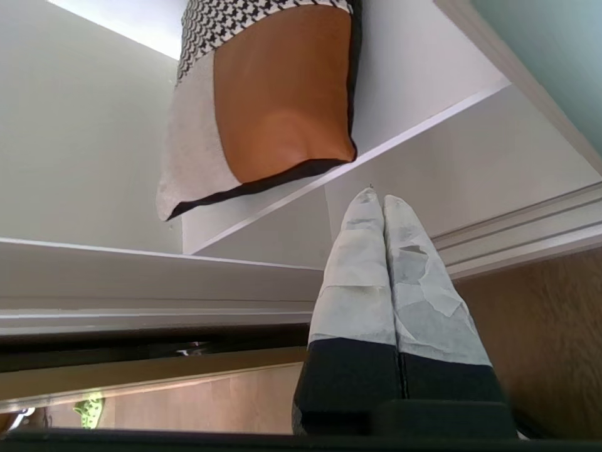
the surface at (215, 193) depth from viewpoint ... 620 millimetres.
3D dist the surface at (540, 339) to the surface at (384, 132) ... 634 millimetres.
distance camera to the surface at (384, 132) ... 476 millimetres.
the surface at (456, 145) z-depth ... 949 millimetres.
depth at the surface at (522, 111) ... 833 millimetres.
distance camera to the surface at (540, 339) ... 807 millimetres.
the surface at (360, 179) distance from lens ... 1140 millimetres.
